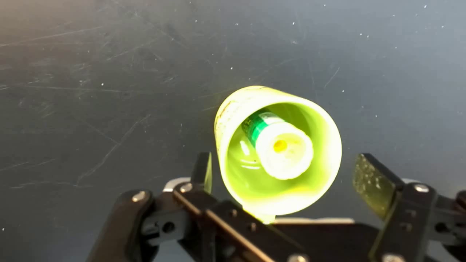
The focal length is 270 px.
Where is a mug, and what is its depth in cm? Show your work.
Location: (323, 167)
Opposite edges: (220, 170), (334, 123)
Span in the image = √((334 − 220)² + (170 − 123)²) = 123 px
Physical span ≈ 8.2 cm
Depth = focal length × physical span / span in the image = 270 × 8.2 / 123 = 18.0 cm
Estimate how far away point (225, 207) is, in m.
0.095
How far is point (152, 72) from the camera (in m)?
0.250
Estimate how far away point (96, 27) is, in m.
0.234
